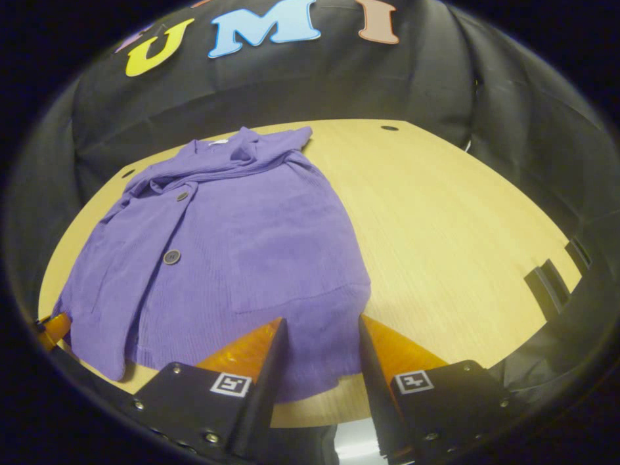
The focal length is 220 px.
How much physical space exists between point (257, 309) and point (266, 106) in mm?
674

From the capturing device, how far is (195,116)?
0.53m

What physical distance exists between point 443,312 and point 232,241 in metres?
0.22

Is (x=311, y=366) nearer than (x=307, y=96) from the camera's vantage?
Yes

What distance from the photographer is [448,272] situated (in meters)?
0.17

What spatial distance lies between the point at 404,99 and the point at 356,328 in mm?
827

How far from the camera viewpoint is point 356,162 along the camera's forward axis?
34.9cm

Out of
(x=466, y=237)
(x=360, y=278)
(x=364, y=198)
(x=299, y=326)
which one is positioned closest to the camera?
(x=299, y=326)

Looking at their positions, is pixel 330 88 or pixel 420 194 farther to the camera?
pixel 330 88

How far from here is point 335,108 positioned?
1.938 ft

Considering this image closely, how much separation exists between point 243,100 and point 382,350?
0.75 m

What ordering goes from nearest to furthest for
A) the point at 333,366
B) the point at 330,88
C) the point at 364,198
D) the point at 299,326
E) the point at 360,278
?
1. the point at 333,366
2. the point at 299,326
3. the point at 360,278
4. the point at 364,198
5. the point at 330,88

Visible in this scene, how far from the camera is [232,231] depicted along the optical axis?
0.727 ft

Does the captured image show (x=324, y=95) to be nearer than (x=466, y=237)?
No

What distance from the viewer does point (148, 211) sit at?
0.877 feet

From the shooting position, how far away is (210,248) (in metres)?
0.20

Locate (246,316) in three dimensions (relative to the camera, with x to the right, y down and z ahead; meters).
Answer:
(-0.051, 0.075, 0.150)

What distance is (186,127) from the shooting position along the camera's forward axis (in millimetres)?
550

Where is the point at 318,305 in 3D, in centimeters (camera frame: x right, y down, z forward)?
(0.6, 6.3, 15.2)

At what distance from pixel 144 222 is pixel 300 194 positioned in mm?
242

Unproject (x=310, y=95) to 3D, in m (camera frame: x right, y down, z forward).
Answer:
(-0.007, -0.503, 0.545)

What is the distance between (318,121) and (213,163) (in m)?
0.43

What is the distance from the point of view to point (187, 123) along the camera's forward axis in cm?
53.8
